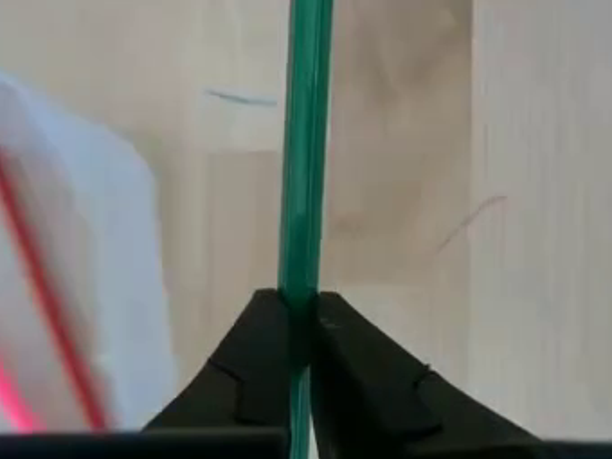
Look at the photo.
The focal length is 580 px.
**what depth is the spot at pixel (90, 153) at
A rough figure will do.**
9 inches

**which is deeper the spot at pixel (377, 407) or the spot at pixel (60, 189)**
The spot at pixel (60, 189)

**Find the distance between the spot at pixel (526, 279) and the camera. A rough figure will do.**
8 inches

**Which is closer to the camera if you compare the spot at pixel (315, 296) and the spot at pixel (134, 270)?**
The spot at pixel (315, 296)

